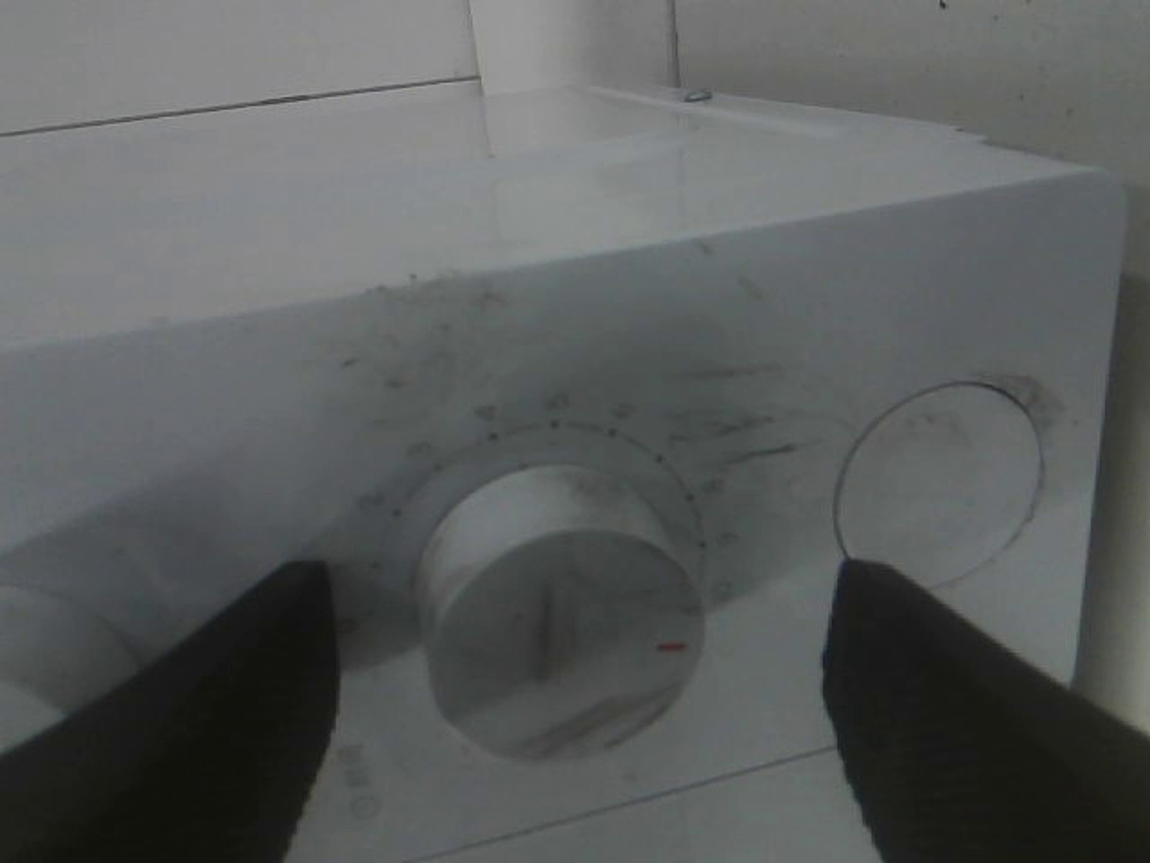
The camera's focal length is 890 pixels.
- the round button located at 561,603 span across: 3.5 centimetres
